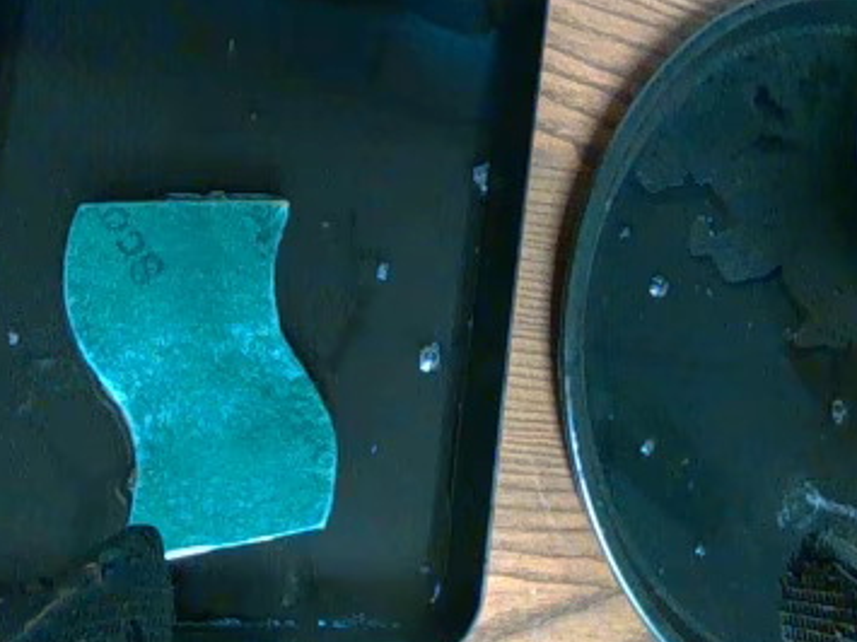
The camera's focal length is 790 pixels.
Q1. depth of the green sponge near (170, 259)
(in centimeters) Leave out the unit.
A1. 27.4

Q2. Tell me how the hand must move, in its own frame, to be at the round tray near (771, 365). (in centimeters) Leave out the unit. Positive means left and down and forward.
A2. -13.6, 11.9, 24.5

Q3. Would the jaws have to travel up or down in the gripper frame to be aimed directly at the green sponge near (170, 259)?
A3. down

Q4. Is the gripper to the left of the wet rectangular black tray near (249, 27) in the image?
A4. no

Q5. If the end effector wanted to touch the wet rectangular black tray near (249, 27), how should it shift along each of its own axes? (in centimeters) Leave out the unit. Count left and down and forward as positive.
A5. 8.6, -3.4, 23.4

